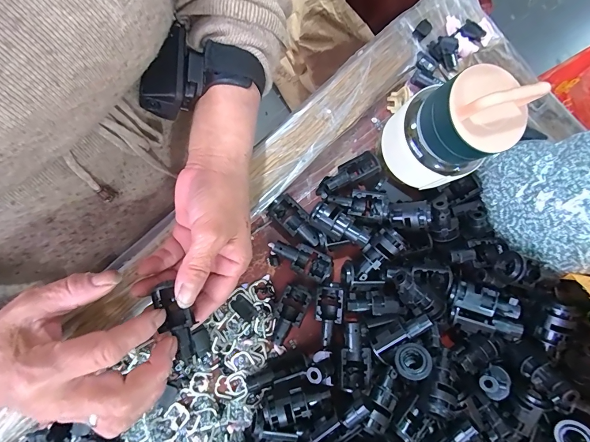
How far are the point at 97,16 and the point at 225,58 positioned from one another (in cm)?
8.9

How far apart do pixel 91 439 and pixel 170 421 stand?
0.058 m

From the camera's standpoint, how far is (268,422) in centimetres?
24.8

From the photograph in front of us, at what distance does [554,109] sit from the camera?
319mm

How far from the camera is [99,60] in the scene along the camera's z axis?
176 millimetres

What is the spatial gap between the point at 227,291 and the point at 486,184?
245 millimetres

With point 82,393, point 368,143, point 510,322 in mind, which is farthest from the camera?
point 368,143

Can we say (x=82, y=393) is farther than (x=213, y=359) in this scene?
No

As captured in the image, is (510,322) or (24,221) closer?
(24,221)

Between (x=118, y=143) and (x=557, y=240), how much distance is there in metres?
0.344

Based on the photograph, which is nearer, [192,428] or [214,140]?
[214,140]

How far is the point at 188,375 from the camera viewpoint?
0.276m

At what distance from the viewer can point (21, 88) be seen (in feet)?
0.521

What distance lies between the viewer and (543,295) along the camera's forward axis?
284 mm

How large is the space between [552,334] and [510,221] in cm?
9.6

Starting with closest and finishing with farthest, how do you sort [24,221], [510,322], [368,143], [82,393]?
[82,393], [24,221], [510,322], [368,143]

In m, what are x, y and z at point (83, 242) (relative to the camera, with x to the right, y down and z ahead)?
(-0.175, 0.018, 0.272)

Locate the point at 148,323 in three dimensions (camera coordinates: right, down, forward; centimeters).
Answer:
(-9.1, 6.3, 20.3)

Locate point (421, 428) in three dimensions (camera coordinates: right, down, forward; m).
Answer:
(0.102, 0.167, 0.265)

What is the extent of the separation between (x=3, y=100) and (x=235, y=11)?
0.159 metres

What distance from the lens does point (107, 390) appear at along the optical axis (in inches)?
7.25

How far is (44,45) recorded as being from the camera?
0.157 meters

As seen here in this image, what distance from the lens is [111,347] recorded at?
0.606 ft
